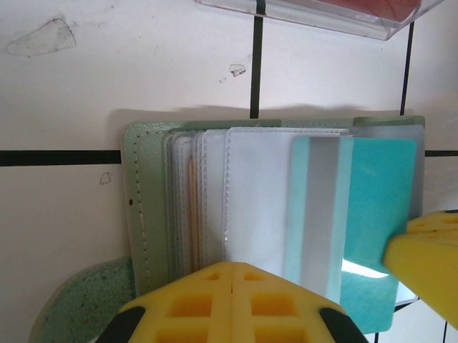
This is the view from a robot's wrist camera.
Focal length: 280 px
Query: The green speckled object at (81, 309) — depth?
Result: Approximately 8.1 cm.
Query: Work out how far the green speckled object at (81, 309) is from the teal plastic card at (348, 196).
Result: Approximately 9.8 cm.
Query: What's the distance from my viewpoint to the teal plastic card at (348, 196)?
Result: Approximately 10.9 cm.
